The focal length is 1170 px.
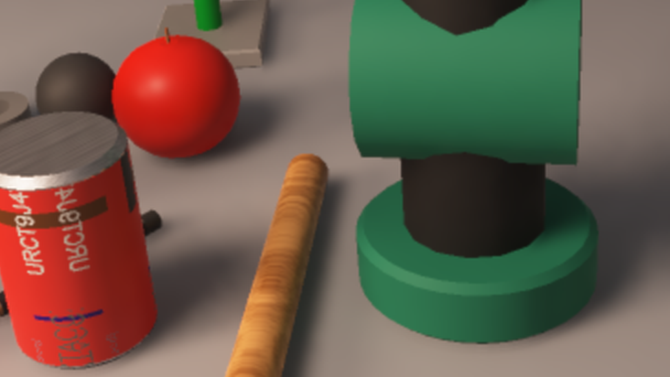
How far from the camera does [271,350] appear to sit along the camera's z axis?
0.543 m

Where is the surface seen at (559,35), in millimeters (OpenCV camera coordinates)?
(96, -66, 510)

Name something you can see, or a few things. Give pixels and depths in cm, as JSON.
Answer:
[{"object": "can", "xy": [68, 238], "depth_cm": 53.3}, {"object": "ball", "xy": [75, 86], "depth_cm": 75.6}]

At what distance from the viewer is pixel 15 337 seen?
591 millimetres

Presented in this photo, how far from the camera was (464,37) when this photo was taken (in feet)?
1.699

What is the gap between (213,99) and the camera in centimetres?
71.9

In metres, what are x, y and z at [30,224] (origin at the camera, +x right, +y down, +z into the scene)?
(-0.140, 0.017, 0.528)

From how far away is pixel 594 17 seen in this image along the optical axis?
906 millimetres

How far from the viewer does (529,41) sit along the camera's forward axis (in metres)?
0.512

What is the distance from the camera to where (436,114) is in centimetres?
52.7

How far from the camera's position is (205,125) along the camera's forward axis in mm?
721
